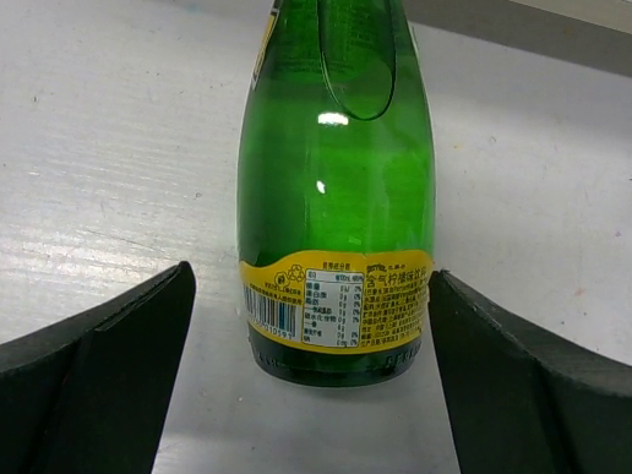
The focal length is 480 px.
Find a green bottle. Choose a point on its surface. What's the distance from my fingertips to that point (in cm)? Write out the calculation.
Where the fingertips would meet: at (309, 279), depth: about 14.9 cm
Green bottle: at (337, 152), depth: about 13.8 cm
Forward = object depth - fingertip depth = 13.8 - 14.9 = -1.1 cm
Right of the fingertips: about 0.8 cm
Down from the fingertips: about -3.8 cm
Straight-line distance = sqrt(forward^2 + right^2 + down^2) = sqrt((-1.1)^2 + 0.8^2 + (-3.8)^2) = 4.0 cm
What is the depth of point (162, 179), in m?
0.20
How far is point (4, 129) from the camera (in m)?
0.19
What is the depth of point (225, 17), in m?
0.23
